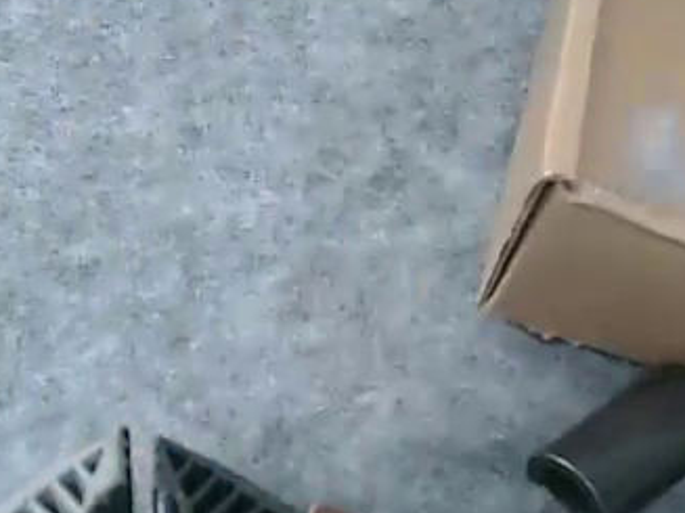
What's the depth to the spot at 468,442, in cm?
20.0 cm
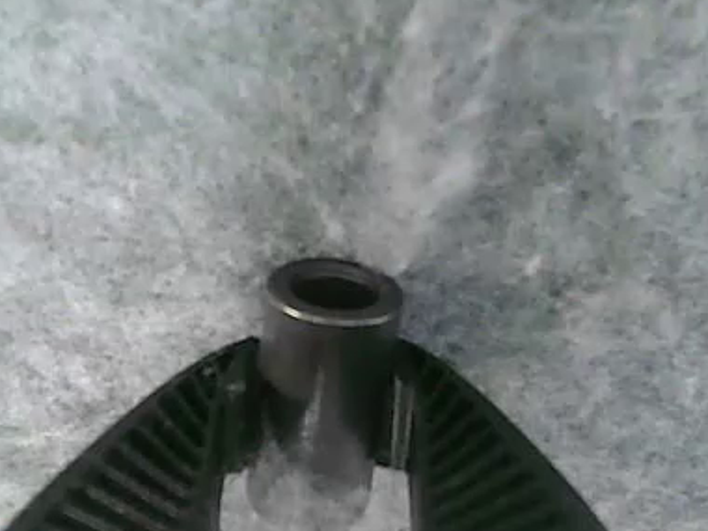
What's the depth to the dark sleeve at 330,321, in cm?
10.5 cm
